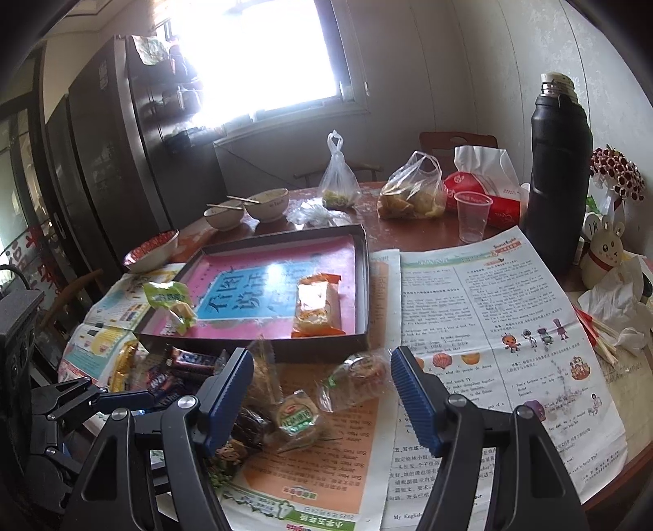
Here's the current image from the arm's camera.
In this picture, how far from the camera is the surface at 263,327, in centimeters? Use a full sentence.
The estimated depth of the surface at 263,327 from the camera is 27.7 cm.
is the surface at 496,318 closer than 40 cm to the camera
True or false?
true
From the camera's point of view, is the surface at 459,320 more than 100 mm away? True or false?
true
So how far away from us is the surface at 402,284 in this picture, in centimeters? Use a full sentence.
Along the camera's viewing axis, the surface at 402,284 is 31.0 cm out.
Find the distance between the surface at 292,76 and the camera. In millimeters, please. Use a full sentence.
The depth of the surface at 292,76 is 1045 mm.
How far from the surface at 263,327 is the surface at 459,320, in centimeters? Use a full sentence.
As the crow flies, the surface at 459,320 to the surface at 263,327 is 22.0 cm.
